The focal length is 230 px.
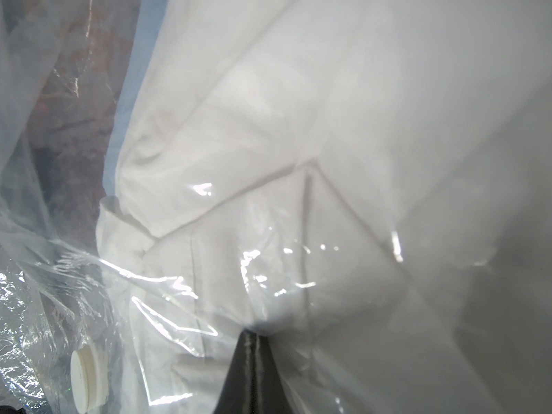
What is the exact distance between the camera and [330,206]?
0.223 feet

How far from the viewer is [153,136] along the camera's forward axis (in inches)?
3.59

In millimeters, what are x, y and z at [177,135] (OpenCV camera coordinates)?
(-37, -25, 83)

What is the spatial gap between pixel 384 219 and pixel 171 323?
0.346 feet

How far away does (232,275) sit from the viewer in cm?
9.1

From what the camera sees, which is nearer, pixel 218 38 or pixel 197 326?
pixel 218 38

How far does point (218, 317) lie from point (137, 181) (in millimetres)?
65

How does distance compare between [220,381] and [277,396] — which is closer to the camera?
[277,396]

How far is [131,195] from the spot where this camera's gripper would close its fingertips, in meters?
0.078

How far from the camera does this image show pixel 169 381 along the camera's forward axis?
0.373ft

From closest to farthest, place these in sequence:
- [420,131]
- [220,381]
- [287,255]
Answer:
[420,131], [287,255], [220,381]

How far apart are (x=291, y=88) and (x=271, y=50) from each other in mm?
11

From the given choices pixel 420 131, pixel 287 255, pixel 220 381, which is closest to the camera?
pixel 420 131

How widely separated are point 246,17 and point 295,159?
41mm

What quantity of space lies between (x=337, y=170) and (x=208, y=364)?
0.099 m

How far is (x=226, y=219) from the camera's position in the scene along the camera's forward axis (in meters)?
0.082

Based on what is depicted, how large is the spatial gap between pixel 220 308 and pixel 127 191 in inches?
2.49

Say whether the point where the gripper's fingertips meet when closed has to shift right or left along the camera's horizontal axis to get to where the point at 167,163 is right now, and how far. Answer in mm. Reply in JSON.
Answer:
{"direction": "left", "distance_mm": 32}

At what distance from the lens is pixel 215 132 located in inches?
3.02

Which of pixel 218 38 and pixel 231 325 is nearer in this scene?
pixel 218 38

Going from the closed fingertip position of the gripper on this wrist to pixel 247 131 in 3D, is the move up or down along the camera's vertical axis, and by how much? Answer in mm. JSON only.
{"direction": "up", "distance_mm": 73}

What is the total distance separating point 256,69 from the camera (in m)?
0.067

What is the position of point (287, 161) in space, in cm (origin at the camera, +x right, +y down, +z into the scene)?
(0.3, -1.3, 7.1)

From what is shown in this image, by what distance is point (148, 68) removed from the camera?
9.1cm

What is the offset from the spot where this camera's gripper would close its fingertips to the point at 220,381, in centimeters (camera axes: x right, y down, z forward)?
(-1.6, 2.2, 0.7)

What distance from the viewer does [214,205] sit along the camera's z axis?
8.6cm

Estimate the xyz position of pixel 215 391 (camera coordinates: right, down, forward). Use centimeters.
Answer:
(-2.8, 7.8, 10.3)
